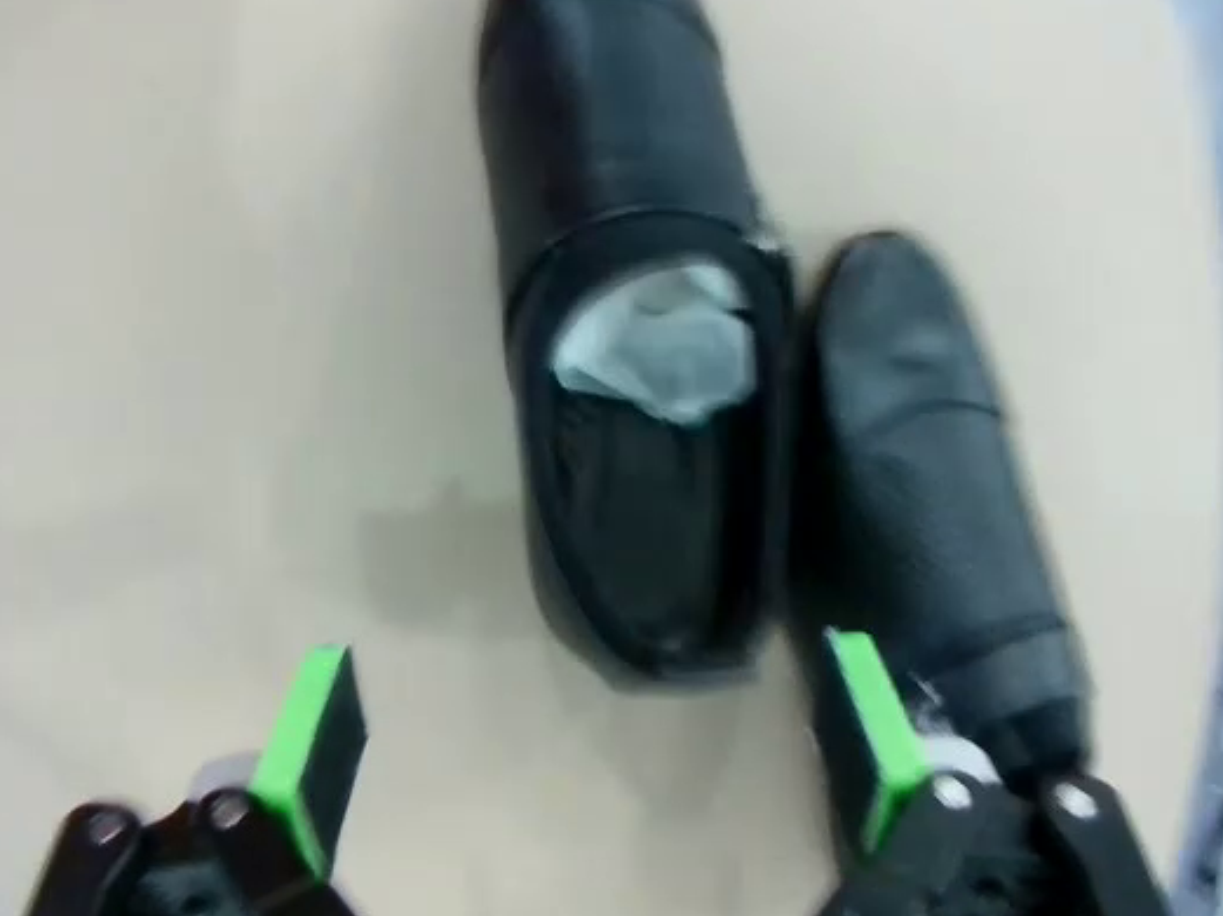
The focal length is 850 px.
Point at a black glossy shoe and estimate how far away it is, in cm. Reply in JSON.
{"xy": [606, 123], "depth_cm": 22.3}
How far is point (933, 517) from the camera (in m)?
0.25
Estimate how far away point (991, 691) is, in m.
0.22
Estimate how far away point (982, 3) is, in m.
0.32
